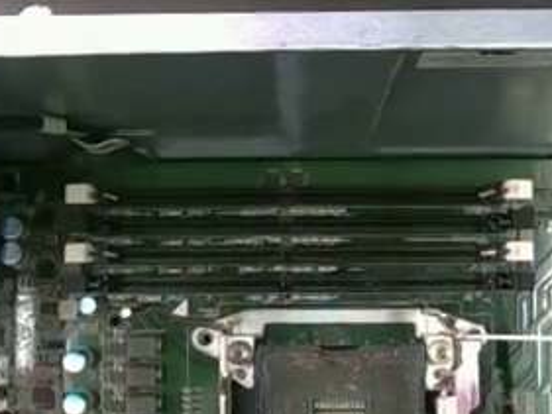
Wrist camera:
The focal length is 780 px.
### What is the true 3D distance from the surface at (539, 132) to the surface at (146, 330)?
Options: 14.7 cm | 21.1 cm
14.7 cm

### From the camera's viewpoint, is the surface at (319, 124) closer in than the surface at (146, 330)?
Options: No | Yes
Yes

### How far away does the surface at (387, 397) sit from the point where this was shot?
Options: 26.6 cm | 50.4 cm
26.6 cm

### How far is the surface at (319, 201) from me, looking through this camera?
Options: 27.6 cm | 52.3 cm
27.6 cm

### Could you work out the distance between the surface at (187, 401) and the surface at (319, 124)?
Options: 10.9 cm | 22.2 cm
10.9 cm

